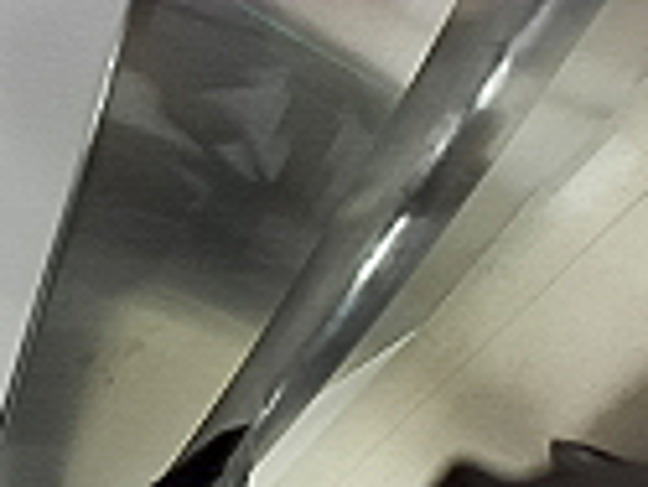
Prompt: dist pixel (277, 132) to pixel (80, 287), in inches?
Response: 4.0 inches.

Prompt: How far away does the shiny bar at pixel (417, 220) sit from the point where this was shot, in inches?
Response: 6.4 inches.

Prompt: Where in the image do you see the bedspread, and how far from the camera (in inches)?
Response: Not visible.

